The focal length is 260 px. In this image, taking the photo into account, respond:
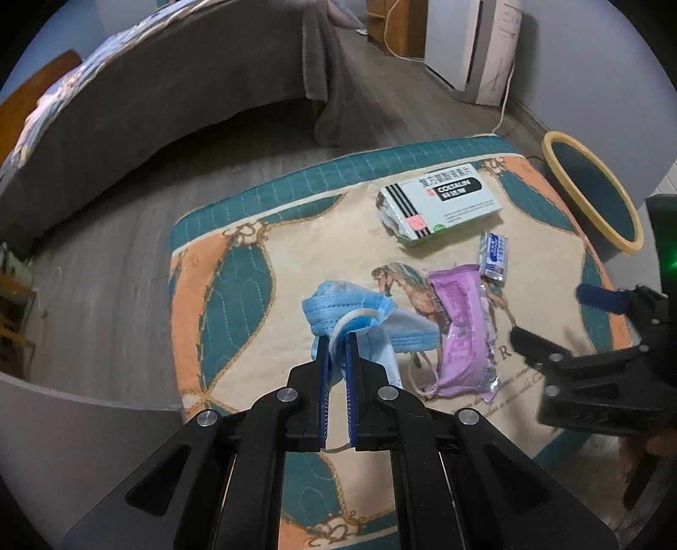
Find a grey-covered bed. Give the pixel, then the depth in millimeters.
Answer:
(178, 85), 432 millimeters

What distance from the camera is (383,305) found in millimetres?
124

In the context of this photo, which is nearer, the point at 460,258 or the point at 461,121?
the point at 460,258

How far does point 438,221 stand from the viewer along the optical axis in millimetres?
234

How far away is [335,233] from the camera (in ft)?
0.839

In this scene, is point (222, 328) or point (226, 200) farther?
point (226, 200)

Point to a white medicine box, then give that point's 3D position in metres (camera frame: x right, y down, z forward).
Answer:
(440, 203), at (0.103, -0.077, 0.242)

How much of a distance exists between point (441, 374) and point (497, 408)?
0.065 metres

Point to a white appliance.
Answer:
[478,47]

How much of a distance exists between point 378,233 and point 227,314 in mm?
165

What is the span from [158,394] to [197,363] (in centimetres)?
35.6

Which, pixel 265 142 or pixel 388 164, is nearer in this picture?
pixel 388 164

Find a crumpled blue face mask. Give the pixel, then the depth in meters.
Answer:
(351, 315), 0.115 meters

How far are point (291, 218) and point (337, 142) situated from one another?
51.3 cm

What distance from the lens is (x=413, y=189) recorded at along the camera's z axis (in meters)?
0.251

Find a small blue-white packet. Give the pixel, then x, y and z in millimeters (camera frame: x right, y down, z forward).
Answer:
[495,254], at (157, -25, 227)

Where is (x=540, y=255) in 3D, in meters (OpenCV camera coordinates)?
(0.228, -0.027, 0.228)

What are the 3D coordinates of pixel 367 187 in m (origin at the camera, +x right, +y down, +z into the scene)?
(0.031, -0.100, 0.272)

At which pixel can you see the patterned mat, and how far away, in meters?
(237, 271), 0.243 meters

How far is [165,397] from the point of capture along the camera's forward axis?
15.85 inches

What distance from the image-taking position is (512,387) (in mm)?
180

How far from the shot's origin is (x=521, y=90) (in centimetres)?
65.4

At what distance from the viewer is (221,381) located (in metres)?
0.198
